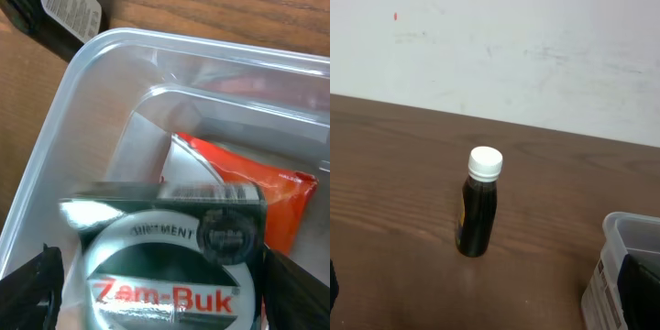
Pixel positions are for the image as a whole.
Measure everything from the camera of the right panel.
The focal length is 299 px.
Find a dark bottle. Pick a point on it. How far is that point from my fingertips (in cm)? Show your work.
Where the fingertips would meet: at (468, 271), depth ~ 9.5 cm
Dark bottle: at (479, 206), depth ~ 27.6 cm
Forward = object depth - fingertip depth = 27.6 - 9.5 = 18.1 cm
Right of the fingertips ~ 0.9 cm
Down from the fingertips ~ 0.4 cm
Total distance = sqrt(forward**2 + right**2 + down**2) = sqrt(18.1**2 + 0.9**2 + 0.4**2) = 18.1 cm
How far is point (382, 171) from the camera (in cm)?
42.0
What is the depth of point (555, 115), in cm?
60.0
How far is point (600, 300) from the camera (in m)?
0.225
